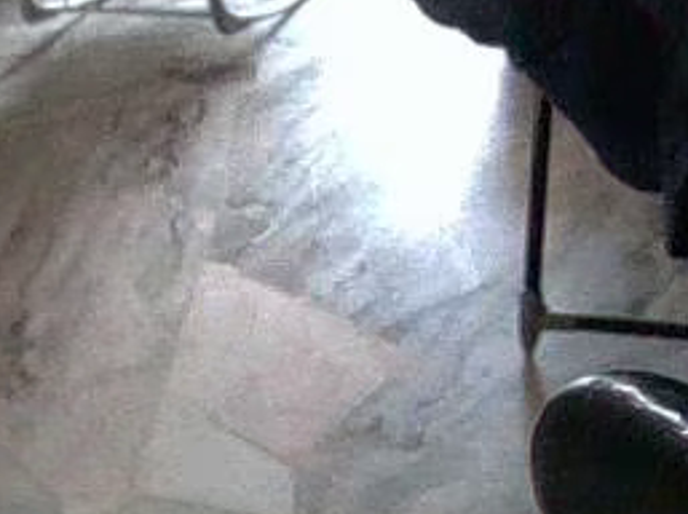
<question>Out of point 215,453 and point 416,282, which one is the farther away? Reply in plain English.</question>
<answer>Of the pair point 215,453 and point 416,282, the one farther out is point 416,282.</answer>
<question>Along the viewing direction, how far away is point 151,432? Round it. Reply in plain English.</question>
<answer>The camera's distance to point 151,432 comes out to 112 centimetres.</answer>
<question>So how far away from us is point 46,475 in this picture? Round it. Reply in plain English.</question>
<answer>Point 46,475 has a depth from the camera of 108 centimetres.</answer>
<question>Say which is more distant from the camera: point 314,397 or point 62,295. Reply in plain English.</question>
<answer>Depth comparison of point 314,397 and point 62,295: the farther is point 62,295.</answer>
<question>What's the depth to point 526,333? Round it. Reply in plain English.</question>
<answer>The estimated depth of point 526,333 from the camera is 116 centimetres.</answer>
